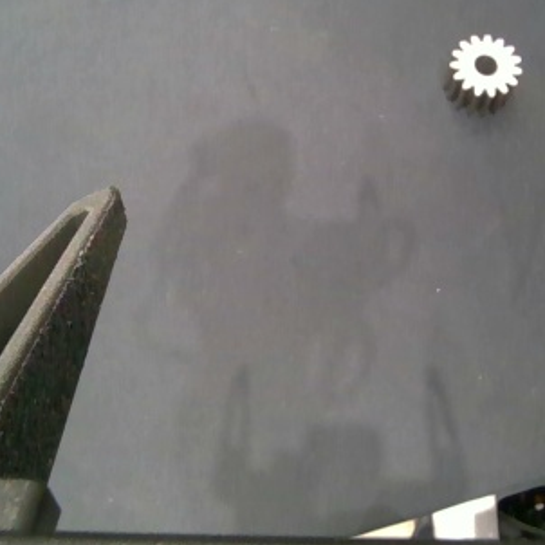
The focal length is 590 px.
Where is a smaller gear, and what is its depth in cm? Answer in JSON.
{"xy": [486, 71], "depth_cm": 36.8}
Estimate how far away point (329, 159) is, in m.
0.370
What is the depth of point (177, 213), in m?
0.364
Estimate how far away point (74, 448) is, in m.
0.327
